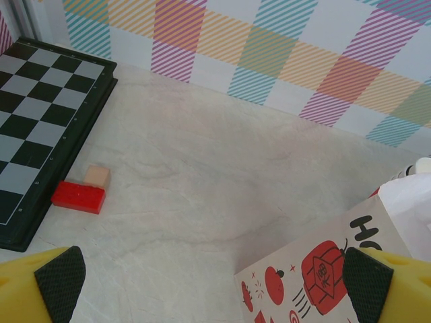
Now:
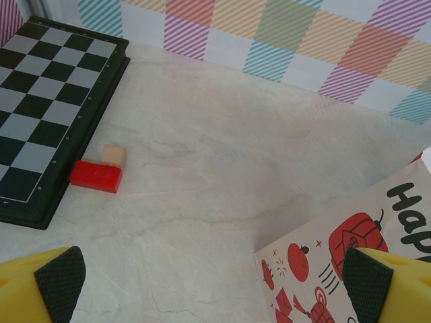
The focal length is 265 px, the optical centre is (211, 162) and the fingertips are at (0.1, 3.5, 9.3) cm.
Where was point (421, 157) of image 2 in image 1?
[378, 193]
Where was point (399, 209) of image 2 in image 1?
[360, 239]
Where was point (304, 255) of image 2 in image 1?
[279, 278]
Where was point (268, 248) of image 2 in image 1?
[247, 270]
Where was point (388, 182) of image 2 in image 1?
[351, 214]
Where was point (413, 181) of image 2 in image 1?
[371, 214]
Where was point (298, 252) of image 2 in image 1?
[274, 276]
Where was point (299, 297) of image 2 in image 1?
[275, 319]
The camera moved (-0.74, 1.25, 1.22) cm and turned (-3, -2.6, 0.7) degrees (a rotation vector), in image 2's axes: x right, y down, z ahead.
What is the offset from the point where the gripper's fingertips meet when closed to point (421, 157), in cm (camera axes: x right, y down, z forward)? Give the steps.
In image 1: (378, 193)
Lens distortion: small
With the camera's turn undone = (378, 193) rotated by (3, 2.6, -0.7) degrees = (395, 178)
Disparity in x = 395 - 421 = -26 px
Pixels from centre = 395 - 211 = 184 px
Depth = (focal length × move right - pixels from centre × move ahead) / disparity = (265 × (-0.74) - 184 × 1.22) / (-26) = (-196.1 - 224.48) / (-26) = -420.58 / (-26) = 16.2 cm
Right of the camera ≈ 13.0 cm
Down from the camera ≈ -0.3 cm
From the fingertips = (right, down, depth) - fingertips = (13.0, -0.3, 16.2) - (0.1, 3.5, 9.3) = (12.9, -3.8, 6.9) cm
If I closed now, would that point be between the fingertips? no
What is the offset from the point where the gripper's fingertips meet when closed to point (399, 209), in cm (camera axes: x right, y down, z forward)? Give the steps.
In image 1: (360, 239)
Lens distortion: small
With the camera's turn undone = (360, 239) rotated by (3, 2.6, -0.7) degrees = (375, 224)
Disparity in x = 375 - 399 = -24 px
Pixels from centre = 375 - 211 = 164 px
Depth = (focal length × move right - pixels from centre × move ahead) / disparity = (265 × (-0.74) - 164 × 1.22) / (-24) = (-196.1 - 200.08) / (-24) = -396.18 / (-24) = 16.5 cm
Right of the camera = (x - centre x) × depth / focal length = (399 - 211) × 16.5 / 265 = 11.7 cm
Down from the camera = (y - centre y) × depth / focal length = (209 - 162) × 16.5 / 265 = 2.9 cm
From the fingertips = (right, down, depth) - fingertips = (11.7, 2.9, 16.5) - (0.1, 3.5, 9.3) = (11.6, -0.6, 7.2) cm
If I closed now, would that point be between the fingertips? no
